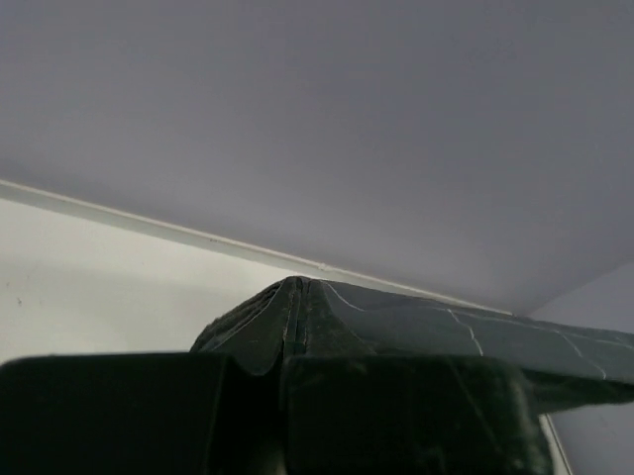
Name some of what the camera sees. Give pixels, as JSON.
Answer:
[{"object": "cloth", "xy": [396, 321]}]

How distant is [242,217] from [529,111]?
1.377 ft

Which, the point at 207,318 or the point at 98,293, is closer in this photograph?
the point at 98,293

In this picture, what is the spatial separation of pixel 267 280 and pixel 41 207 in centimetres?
32.8

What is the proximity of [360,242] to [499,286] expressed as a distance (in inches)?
14.21

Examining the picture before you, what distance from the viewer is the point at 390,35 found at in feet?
1.279

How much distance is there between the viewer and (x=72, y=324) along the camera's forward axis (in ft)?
1.470

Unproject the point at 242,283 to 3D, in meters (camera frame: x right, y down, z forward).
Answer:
(-0.119, 0.062, 0.597)

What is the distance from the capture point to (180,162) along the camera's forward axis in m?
0.511

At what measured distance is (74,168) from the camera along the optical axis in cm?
51.0

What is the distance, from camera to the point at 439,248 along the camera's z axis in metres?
0.701

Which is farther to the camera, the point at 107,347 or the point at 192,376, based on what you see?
the point at 107,347

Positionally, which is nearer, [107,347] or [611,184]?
[107,347]

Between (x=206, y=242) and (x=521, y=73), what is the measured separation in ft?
1.587

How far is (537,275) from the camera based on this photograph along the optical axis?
0.797 m

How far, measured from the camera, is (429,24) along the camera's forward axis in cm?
38.4

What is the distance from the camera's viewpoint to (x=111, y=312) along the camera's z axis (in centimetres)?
47.7

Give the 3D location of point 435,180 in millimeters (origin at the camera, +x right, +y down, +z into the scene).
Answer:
(168, -91, 561)
